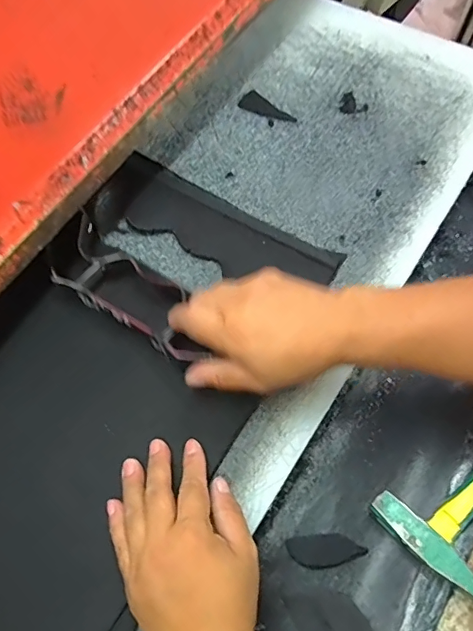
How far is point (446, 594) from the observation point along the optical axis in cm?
34.5

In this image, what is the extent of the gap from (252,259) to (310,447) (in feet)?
0.602

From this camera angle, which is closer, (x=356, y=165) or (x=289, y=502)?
(x=289, y=502)

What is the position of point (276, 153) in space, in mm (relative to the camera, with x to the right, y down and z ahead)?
(44, -178, 521)

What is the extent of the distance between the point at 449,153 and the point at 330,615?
0.465m

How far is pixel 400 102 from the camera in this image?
55.0 cm

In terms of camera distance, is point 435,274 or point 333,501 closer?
point 333,501

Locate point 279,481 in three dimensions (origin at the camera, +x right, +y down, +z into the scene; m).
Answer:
(0.035, 0.134, 0.371)

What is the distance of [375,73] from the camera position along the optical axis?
1.872 ft

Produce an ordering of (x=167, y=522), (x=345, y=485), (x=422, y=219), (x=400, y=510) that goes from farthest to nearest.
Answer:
(x=422, y=219) > (x=345, y=485) > (x=400, y=510) > (x=167, y=522)

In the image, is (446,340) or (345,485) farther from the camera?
(345,485)

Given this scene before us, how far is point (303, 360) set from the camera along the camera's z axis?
322 mm

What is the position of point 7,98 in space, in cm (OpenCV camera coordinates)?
(-16.0, -15.2, 32.7)

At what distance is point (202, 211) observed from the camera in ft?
1.568

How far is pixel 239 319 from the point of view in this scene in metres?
0.326

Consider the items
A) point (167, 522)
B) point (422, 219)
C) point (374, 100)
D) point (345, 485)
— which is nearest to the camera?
point (167, 522)

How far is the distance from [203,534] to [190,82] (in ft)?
1.337

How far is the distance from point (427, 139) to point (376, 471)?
0.360m

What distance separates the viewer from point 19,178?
36.6cm

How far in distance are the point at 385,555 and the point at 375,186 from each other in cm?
35.4

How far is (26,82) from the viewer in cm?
33.4

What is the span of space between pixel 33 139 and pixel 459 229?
0.431 meters

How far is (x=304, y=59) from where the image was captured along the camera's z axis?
0.585m
